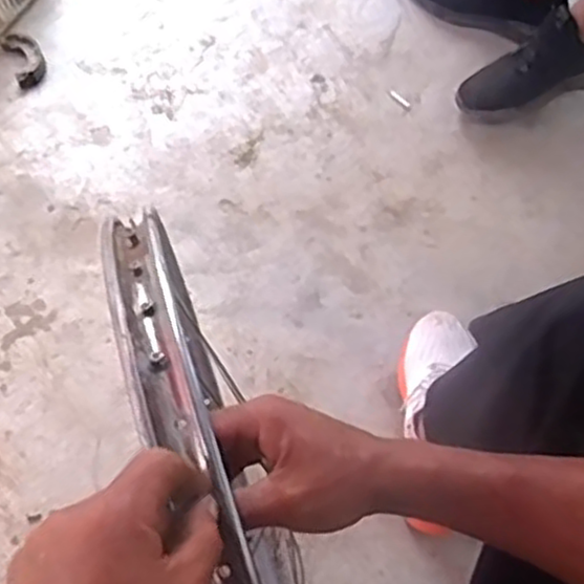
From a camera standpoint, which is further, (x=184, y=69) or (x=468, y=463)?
(x=184, y=69)

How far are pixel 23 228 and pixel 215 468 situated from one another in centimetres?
75.7

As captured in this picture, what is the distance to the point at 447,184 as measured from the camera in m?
1.11

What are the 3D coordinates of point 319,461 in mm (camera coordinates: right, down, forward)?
(16, 95, 419)

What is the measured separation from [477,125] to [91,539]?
0.96 m

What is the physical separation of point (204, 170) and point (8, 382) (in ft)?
1.29

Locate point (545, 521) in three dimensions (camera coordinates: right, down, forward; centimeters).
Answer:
(13.7, 12.4, 39.7)

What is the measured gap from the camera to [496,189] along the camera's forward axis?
3.627ft

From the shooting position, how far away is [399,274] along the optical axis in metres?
1.05

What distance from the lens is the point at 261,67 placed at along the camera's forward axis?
1.21 metres

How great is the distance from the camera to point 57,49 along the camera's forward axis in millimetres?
1213

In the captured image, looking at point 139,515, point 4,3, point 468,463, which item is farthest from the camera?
point 4,3

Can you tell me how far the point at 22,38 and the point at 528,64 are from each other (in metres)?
0.77

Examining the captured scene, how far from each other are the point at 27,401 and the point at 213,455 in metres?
0.62

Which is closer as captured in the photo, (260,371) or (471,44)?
(260,371)

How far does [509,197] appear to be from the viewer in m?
1.10

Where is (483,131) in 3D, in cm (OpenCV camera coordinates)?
(29.0, -24.1, 114.1)

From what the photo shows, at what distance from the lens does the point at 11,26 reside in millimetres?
1235

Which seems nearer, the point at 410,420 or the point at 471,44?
the point at 410,420

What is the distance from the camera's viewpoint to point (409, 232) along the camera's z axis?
1075 mm

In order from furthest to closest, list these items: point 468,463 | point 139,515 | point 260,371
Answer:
1. point 260,371
2. point 468,463
3. point 139,515

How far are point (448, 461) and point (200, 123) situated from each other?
2.773ft

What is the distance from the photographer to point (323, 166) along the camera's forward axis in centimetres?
112.2
